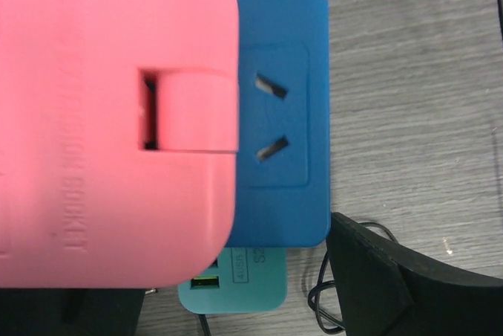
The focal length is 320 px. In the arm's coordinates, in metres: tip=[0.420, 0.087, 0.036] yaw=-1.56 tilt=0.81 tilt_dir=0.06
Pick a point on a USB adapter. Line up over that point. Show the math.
USB adapter: at (236, 285)
Spot straight below the gripper: (243, 210)
Gap right in the image ≈ -0.001 m
Gap up in the image ≈ -0.025 m
Image right, in the arm's axes = (cos(yaw), sin(yaw)) = (cos(-1.56), sin(-1.56)) = (0.011, -1.000)
Image up, in the arm's axes = (-sin(yaw), cos(yaw)) = (1.000, 0.011)
Move = gap right × image right + gap up × image up = -0.001 × (0.011, -1.000) + (-0.025) × (1.000, 0.011) = (-0.025, 0.001) m
Target = tip + move = (0.420, 0.087) + (-0.025, 0.001) = (0.395, 0.088) m
Distance to move = √((-0.025)² + 0.001²) = 0.025 m
Already lined up (within 0.02 m)? 0.025 ≥ 0.02, so no
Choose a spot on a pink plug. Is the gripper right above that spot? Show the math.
Pink plug: at (80, 140)
Spot straight below the gripper: (243, 210)
Gap right in the image ≈ -0.023 m
Gap up in the image ≈ 0.031 m
Image right, in the arm's axes = (cos(yaw), sin(yaw)) = (cos(-1.56), sin(-1.56)) = (0.011, -1.000)
Image up, in the arm's axes = (-sin(yaw), cos(yaw)) = (1.000, 0.011)
Move = gap right × image right + gap up × image up = -0.023 × (0.011, -1.000) + 0.031 × (1.000, 0.011) = (0.031, 0.023) m
Target = tip + move = (0.420, 0.087) + (0.031, 0.023) = (0.451, 0.110) m
Distance to move = √(0.031² + 0.023²) = 0.039 m
Lined up (within 0.02 m)? 0.039 ≥ 0.02, so no
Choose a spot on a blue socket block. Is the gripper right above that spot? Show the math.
Blue socket block: at (280, 132)
Spot straight below the gripper: (243, 210)
Gap right in the image ≈ 0.014 m
Gap up in the image ≈ 0.035 m
Image right, in the arm's axes = (cos(yaw), sin(yaw)) = (cos(-1.56), sin(-1.56)) = (0.011, -1.000)
Image up, in the arm's axes = (-sin(yaw), cos(yaw)) = (1.000, 0.011)
Move = gap right × image right + gap up × image up = 0.014 × (0.011, -1.000) + 0.035 × (1.000, 0.011) = (0.035, -0.014) m
Target = tip + move = (0.420, 0.087) + (0.035, -0.014) = (0.455, 0.073) m
Distance to move = √(0.035² + (-0.014)²) = 0.038 m
Lined up (within 0.02 m)? 0.038 ≥ 0.02, so no
